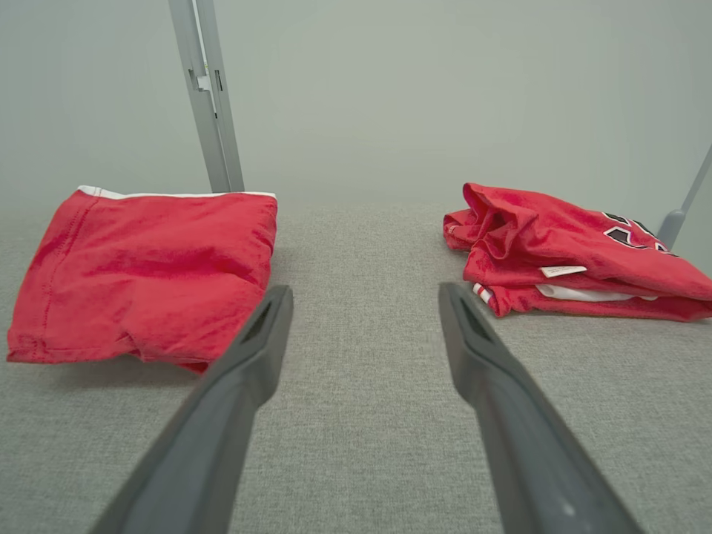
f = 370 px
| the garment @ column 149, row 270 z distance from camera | 0.25 meters |
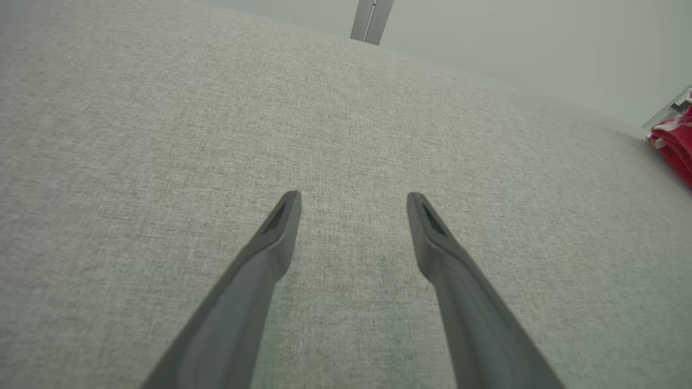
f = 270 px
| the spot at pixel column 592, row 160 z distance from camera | 0.27 meters |
